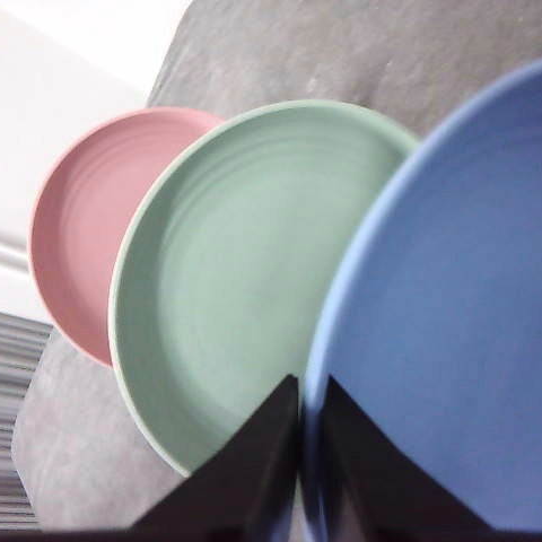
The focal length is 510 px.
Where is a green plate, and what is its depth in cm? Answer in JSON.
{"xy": [230, 272], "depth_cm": 24.8}
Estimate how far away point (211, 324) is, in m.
0.248
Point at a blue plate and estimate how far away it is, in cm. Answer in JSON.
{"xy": [500, 294], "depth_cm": 14.3}
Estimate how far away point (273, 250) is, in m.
0.255
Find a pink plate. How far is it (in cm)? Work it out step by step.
Pixel: (84, 216)
Endpoints: (55, 323), (152, 108)
Size in pixels = sqrt((152 - 55)**2 + (323 - 108)**2) = 236 px
Real size ~ 16.3 cm
Distance = focal length * real size / size in pixels = 510 * 16.3 / 236 = 35.2 cm
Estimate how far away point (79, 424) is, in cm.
64.5
